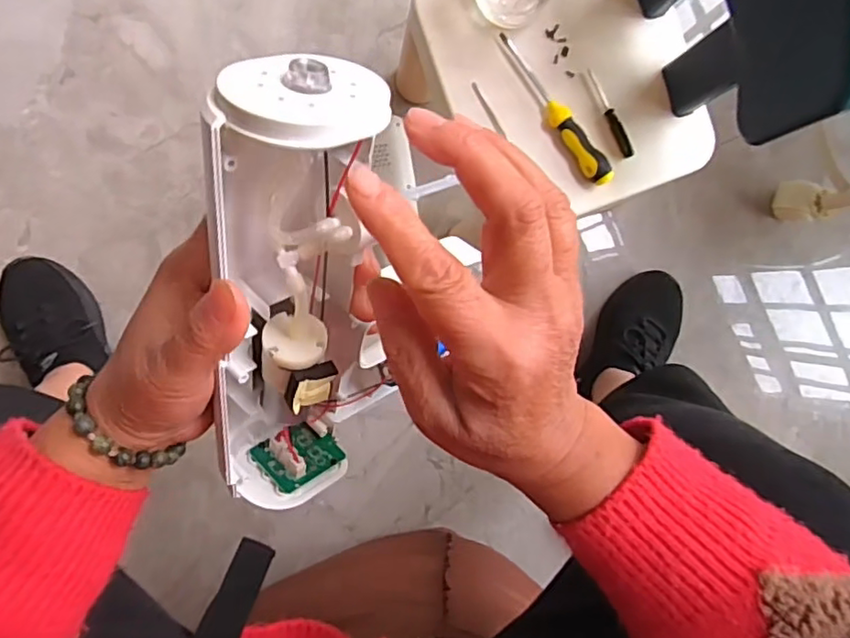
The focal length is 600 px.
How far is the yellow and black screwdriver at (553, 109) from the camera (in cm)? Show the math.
Edge pixels: (498, 35), (608, 182)
Physical span parallel to the image plane ≈ 16.4 cm
Span in the image = √((608 − 498)² + (182 − 35)²) = 184 px
Depth = focal length × physical span ÷ span in the image = 600 × 16.4 ÷ 184 = 53.5 cm
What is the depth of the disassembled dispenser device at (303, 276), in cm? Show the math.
Edge pixels: (292, 54), (295, 508)
Physical span parallel to the image plane ≈ 19.4 cm
Span in the image = √((295 − 292)² + (508 − 54)²) = 454 px
Depth = focal length × physical span ÷ span in the image = 600 × 19.4 ÷ 454 = 25.6 cm
